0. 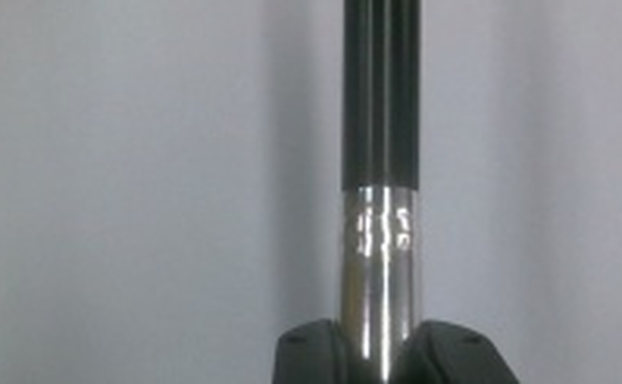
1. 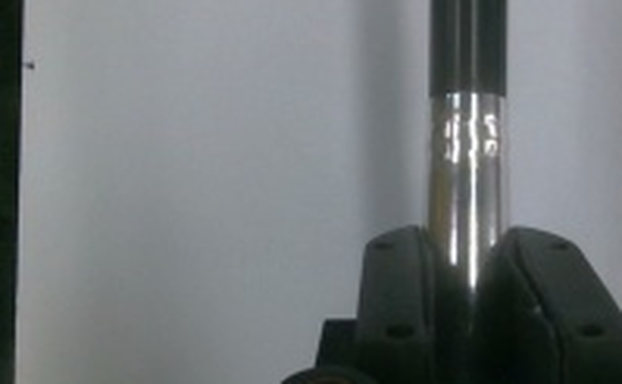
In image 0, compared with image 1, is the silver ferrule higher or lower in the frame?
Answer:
Lower
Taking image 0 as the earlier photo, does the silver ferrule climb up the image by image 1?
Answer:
Yes
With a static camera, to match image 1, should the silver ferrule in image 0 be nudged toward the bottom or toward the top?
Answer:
Toward the top
